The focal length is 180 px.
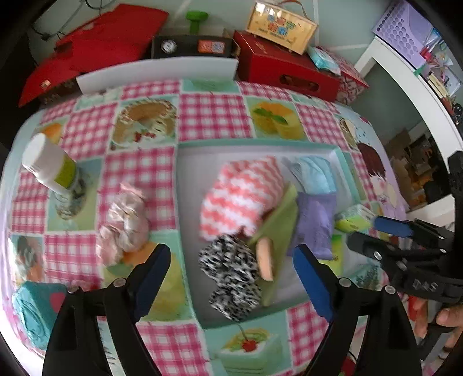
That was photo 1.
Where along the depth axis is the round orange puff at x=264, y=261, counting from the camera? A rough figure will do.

0.17 meters

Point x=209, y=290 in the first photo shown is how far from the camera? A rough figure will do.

0.19 meters

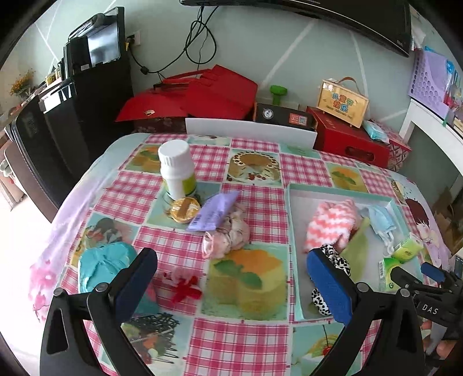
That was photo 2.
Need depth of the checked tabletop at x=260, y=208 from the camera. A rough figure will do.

0.31 meters

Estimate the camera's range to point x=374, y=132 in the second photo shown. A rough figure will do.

0.48 meters

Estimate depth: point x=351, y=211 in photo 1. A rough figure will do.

0.22 meters

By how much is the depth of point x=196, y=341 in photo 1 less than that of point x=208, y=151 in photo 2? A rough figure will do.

0.25 meters

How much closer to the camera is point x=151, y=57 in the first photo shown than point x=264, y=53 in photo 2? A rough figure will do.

0.27 meters

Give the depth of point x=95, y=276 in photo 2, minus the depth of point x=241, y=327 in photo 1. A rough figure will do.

-0.06 meters

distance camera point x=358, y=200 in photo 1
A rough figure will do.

0.26 meters

